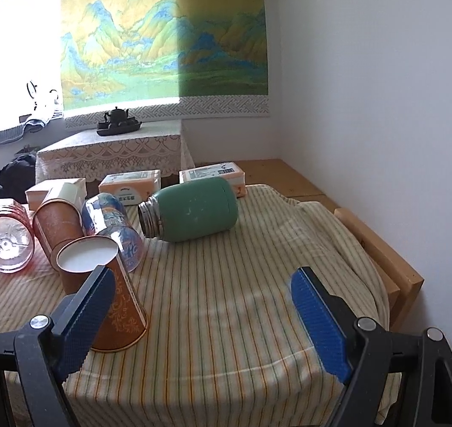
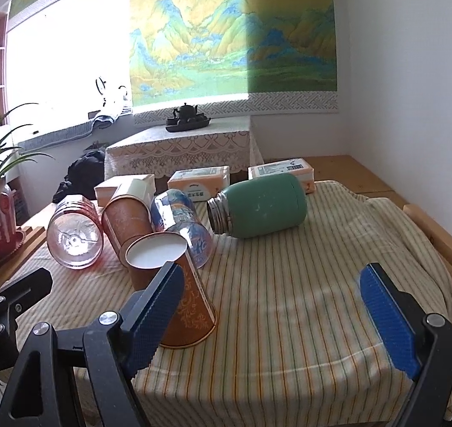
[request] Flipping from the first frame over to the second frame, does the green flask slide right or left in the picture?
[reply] Right
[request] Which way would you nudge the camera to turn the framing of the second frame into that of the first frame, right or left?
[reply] Right
